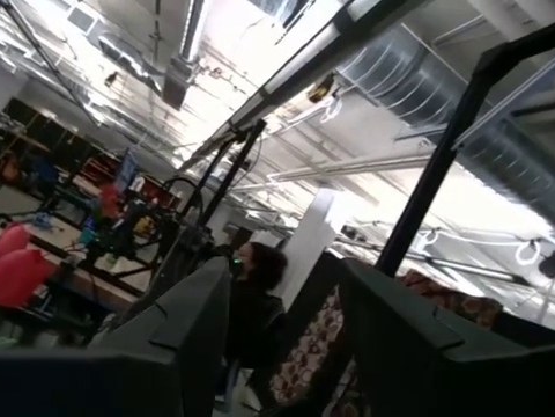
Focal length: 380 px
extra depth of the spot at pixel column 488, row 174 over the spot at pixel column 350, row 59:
0.5 m
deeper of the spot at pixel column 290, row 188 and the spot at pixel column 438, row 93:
the spot at pixel column 290, row 188
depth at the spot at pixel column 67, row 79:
5.3 m
